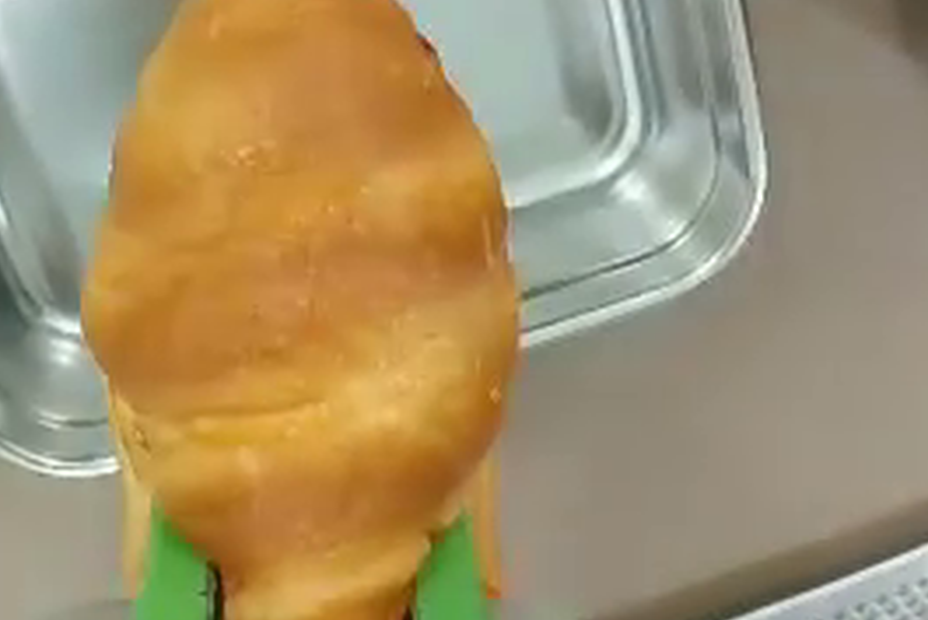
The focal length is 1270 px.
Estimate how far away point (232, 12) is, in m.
0.12
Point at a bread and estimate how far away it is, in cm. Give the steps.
Location: (299, 281)
Edges: (111, 400), (486, 455)
Apparent size = √((486 - 111)² + (455 - 400)²) = 379 px
True size ≈ 3.7 cm
Depth = focal length · true size / apparent size = 1270 · 3.7 / 379 = 12.4 cm
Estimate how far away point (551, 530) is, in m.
0.36
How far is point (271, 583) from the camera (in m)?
0.12
